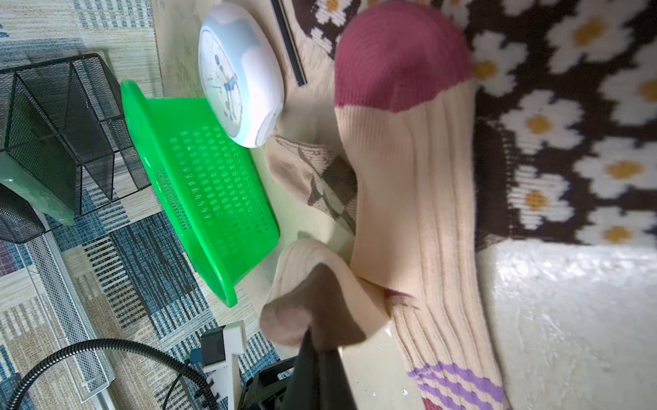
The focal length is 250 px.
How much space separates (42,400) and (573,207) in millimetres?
982

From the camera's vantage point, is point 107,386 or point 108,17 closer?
point 108,17

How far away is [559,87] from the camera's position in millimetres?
81

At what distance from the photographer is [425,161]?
0.12m

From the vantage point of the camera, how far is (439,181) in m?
0.12

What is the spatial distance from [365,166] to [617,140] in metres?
0.09

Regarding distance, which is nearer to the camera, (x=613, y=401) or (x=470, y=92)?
(x=470, y=92)

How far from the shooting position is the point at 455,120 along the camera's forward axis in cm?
10.1

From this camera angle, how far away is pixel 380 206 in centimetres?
14.9

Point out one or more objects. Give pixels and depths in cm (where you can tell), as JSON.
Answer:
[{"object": "cream sock", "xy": [312, 284]}, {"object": "tan sock", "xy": [409, 174], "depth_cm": 13.0}]

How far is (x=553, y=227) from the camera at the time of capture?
101 mm

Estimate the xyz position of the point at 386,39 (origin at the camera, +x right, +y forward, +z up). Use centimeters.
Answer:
(2.3, 10.3, 6.3)

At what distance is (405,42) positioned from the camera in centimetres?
10.0

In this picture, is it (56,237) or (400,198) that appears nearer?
(400,198)

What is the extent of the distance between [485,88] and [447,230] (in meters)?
0.06

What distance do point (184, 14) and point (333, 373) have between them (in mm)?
402

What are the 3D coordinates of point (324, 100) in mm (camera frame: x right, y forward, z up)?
(-4, 185, 72)

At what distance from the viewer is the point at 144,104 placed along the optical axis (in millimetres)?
225
